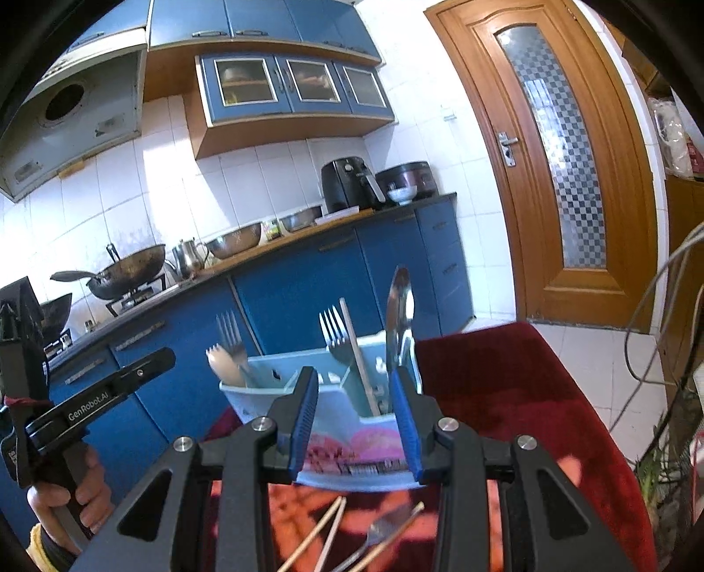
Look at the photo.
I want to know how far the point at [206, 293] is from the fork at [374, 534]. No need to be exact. 649 millimetres
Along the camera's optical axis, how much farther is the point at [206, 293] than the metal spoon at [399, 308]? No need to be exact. Something like 400 millimetres.
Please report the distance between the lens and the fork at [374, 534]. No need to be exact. 168 millimetres.
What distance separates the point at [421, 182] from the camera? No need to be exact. Estimated at 1273 millimetres.
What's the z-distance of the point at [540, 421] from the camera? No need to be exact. It's about 231 millimetres away.
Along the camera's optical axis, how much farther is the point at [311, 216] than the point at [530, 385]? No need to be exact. 838 millimetres, approximately.
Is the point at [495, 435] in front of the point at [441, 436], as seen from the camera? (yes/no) no
